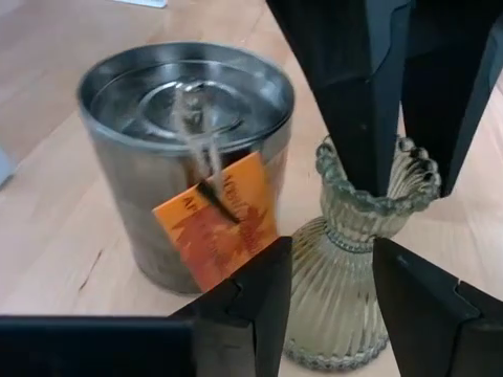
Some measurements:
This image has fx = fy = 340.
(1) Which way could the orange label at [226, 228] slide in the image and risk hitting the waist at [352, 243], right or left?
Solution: right
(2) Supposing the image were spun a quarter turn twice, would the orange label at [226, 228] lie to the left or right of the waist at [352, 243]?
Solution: right
